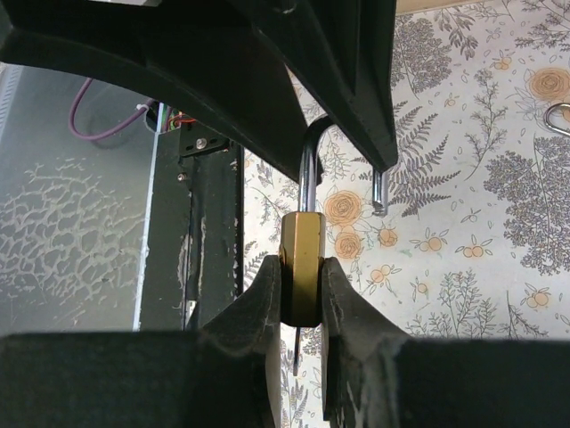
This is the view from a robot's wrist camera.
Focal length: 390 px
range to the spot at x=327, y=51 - 11 cm
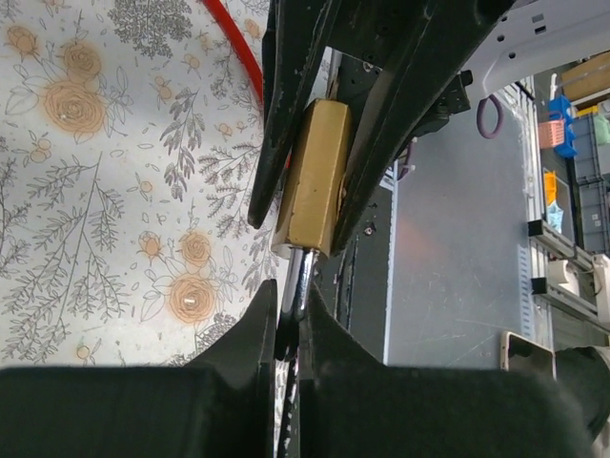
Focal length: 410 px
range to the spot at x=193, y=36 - 38 cm
